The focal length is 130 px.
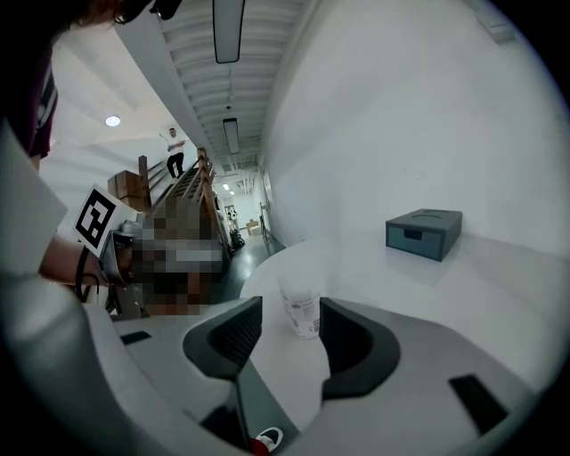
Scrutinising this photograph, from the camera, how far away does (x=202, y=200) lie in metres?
2.294

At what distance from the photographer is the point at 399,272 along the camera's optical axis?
0.210 m

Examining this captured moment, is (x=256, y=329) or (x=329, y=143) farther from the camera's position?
(x=329, y=143)

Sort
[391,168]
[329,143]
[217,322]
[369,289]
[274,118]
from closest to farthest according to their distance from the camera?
1. [217,322]
2. [369,289]
3. [391,168]
4. [329,143]
5. [274,118]

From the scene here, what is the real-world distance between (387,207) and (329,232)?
0.553 metres

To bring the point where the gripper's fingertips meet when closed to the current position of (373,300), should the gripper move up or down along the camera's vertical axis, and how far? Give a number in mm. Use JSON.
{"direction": "down", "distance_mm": 54}

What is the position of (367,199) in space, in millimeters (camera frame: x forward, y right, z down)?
(620, 408, -158)

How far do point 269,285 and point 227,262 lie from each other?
7.925ft

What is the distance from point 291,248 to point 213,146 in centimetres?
342.3

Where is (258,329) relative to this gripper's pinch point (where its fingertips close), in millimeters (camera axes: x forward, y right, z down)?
(-9, -17, 30)

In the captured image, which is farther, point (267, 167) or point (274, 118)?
point (267, 167)

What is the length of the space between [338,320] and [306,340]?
101mm

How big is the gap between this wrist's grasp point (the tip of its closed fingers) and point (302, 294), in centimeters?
3.2

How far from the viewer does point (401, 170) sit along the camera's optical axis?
1.344 feet

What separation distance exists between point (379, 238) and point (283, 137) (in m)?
1.662

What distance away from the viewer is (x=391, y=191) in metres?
0.478

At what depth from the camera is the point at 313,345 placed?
5.12 inches

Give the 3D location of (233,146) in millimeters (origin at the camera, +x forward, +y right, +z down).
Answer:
(2408, -1106, -1742)

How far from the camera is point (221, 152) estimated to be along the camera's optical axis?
2.996 meters

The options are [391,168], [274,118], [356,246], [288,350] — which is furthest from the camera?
[274,118]

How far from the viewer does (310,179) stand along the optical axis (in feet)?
3.793

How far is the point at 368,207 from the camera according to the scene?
626mm

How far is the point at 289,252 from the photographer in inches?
17.47

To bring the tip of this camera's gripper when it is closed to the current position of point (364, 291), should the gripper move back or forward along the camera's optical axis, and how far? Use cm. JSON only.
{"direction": "forward", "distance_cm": 9.1}

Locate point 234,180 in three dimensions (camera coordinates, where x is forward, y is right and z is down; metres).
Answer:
(3.680, -1.551, -1.488)

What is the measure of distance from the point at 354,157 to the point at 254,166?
3.728 meters

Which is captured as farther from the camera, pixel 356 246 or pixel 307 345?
pixel 356 246
